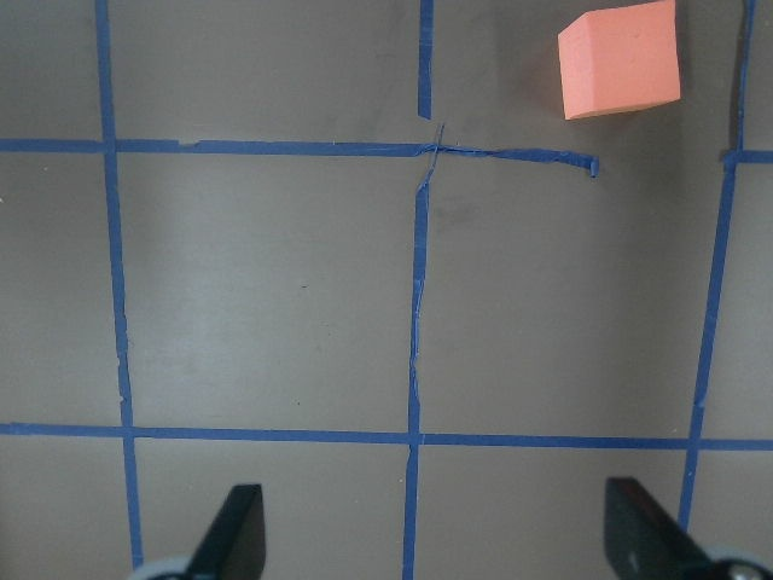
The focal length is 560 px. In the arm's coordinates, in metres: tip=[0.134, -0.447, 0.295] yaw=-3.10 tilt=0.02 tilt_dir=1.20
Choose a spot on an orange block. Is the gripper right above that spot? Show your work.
Orange block: pixel (616, 51)
Spot straight below the gripper: (409, 318)
Gap right in the image ≈ 0.136 m
Gap up in the image ≈ 0.184 m
Image right, in the arm's axes = (cos(yaw), sin(yaw)) = (cos(-3.10), sin(-3.10)) = (-0.999, -0.042)
Image up, in the arm's axes = (-sin(yaw), cos(yaw)) = (0.042, -0.999)
Move = gap right × image right + gap up × image up = 0.136 × (-0.999, -0.042) + 0.184 × (0.042, -0.999) = (-0.128, -0.190) m
Target = tip + move = (0.134, -0.447) + (-0.128, -0.190) = (0.006, -0.637) m
Distance to move = √((-0.128)² + (-0.190)²) = 0.229 m
Lined up (within 0.02 m)? 0.229 ≥ 0.02, so no
